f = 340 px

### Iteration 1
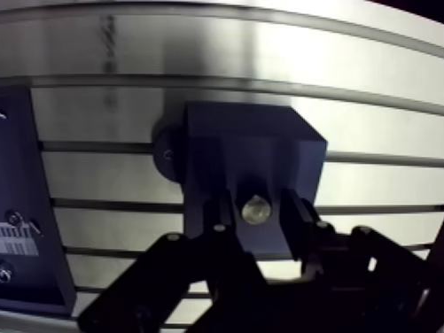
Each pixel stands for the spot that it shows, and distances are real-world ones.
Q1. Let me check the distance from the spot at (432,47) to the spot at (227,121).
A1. ~19.5 cm.

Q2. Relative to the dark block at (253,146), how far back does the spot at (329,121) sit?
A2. ~7.4 cm.

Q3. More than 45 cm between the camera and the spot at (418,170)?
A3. No.


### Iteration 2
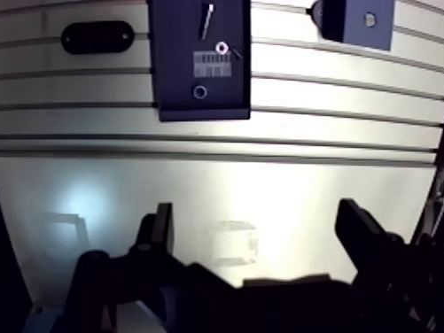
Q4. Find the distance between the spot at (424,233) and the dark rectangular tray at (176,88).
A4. ~54.6 cm.

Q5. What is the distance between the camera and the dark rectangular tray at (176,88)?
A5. ~45.9 cm.

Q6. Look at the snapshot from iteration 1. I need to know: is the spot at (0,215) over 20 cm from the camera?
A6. Yes.

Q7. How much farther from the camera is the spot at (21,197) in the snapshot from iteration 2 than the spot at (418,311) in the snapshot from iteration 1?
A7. 40.4 cm.

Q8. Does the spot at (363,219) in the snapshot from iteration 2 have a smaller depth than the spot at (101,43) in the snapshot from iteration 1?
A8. Yes.

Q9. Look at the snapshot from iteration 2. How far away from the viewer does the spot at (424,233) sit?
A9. ~58.8 cm.

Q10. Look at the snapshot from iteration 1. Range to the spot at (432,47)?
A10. ~23.3 cm.

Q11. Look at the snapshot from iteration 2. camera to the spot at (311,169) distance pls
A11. ~52.9 cm.

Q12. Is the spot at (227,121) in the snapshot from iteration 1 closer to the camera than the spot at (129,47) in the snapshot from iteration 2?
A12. Yes.

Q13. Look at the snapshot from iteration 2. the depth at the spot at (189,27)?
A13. ~42.7 cm.

